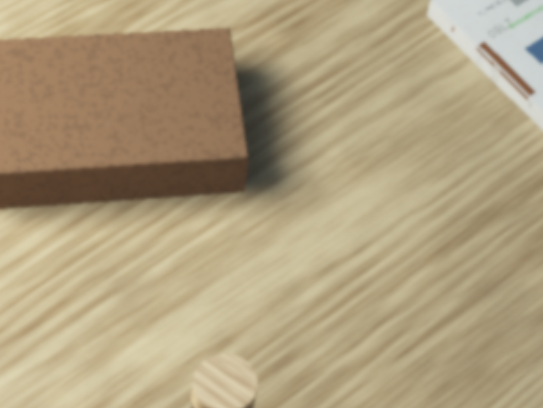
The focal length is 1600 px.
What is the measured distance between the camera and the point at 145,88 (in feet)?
3.490

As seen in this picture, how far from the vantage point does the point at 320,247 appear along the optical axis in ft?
3.476

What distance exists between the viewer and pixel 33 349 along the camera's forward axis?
3.300 ft

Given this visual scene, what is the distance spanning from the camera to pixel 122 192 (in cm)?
105.8

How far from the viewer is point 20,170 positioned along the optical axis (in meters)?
1.023

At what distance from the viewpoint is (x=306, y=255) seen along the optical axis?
1056mm

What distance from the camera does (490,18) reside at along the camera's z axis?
1.150m

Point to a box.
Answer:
[109, 119]

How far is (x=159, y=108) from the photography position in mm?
1056
